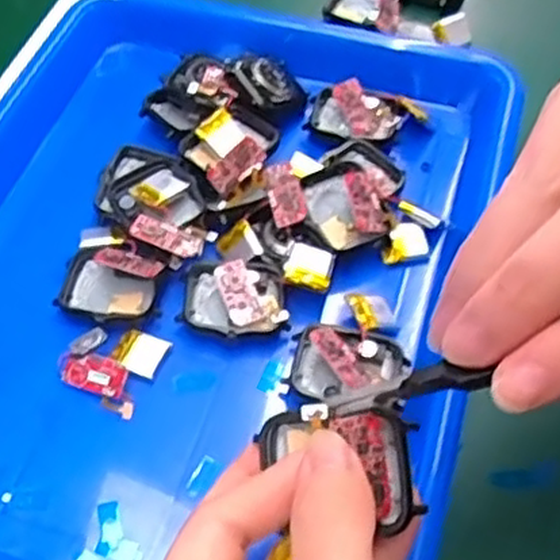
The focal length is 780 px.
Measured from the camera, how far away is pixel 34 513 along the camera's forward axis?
28.5cm

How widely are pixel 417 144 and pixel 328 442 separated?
0.821 feet

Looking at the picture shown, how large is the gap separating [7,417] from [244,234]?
0.436ft

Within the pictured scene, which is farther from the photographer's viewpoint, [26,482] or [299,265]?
[299,265]

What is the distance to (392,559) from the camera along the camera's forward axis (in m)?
0.225

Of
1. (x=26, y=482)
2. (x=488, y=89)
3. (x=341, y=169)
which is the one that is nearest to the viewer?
(x=26, y=482)

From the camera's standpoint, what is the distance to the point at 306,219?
14.06 inches

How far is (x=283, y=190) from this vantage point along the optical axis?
0.359 metres

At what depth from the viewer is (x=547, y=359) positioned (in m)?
0.189

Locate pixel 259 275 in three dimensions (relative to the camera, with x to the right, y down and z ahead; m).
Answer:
(-0.010, -0.002, 0.346)

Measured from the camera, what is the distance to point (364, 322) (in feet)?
1.095

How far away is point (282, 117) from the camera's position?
0.412 m

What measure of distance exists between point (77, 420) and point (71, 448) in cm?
1.3

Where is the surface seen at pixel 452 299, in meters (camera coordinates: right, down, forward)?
(0.044, 0.006, 0.209)

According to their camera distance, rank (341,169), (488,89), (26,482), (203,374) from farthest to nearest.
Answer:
1. (488,89)
2. (341,169)
3. (203,374)
4. (26,482)

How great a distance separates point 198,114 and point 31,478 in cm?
20.8

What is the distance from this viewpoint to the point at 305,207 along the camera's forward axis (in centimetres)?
35.6

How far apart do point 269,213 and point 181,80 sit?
9.7 centimetres

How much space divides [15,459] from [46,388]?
33mm

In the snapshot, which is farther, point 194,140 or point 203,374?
point 194,140

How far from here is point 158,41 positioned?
0.451 metres

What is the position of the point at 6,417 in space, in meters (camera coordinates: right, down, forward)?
(-0.115, 0.057, 0.311)
